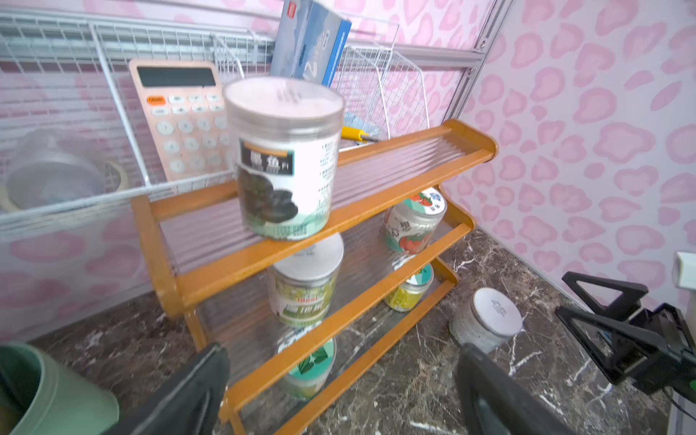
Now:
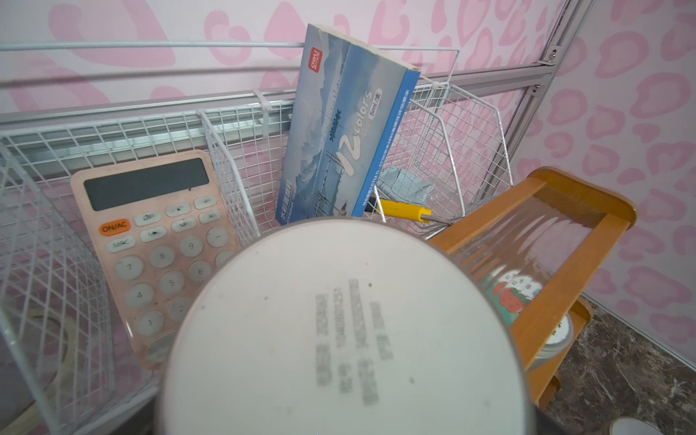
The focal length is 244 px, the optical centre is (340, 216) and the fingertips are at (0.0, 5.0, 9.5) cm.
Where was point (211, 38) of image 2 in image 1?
out of view
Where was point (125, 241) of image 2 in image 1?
[163, 110]
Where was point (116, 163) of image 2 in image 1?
[156, 59]
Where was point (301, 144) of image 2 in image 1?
[280, 69]
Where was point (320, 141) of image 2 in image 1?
[292, 67]
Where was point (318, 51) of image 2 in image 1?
[294, 4]
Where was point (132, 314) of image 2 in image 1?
[167, 157]
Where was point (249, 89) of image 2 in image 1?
[244, 27]
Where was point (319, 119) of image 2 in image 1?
[293, 51]
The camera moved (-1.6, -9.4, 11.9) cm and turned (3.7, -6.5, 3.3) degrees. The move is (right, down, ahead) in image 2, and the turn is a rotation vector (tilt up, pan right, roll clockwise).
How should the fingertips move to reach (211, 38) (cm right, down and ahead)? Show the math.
Match in image 1: out of view, so can't triangulate
Depth ≈ 21.1 cm
Right of the camera ≈ -11.2 cm
Down from the camera ≈ -14.5 cm
Offset = (right, down, depth) − fingertips = (-11.2, -14.5, 21.1) − (0.0, 5.0, 9.5) = (-11.2, -19.5, 11.6) cm
Is that point where the fingertips would close? no
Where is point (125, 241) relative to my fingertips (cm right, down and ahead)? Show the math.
Match in image 1: (163, 110)
Lens distortion: small, but non-square pixels can throw off triangulation
Depth ≈ 16.5 cm
Right of the camera = (x − centre x) × depth ÷ focal length = (125 − 340) × 16.5 ÷ 244 = -14.5 cm
Down from the camera = (y − centre y) × depth ÷ focal length = (241 − 216) × 16.5 ÷ 244 = 1.7 cm
Offset = (right, down, depth) − fingertips = (-14.5, 1.7, 16.5) − (0.0, 5.0, 9.5) = (-14.5, -3.3, 7.0) cm
Is that point where the fingertips would close? no
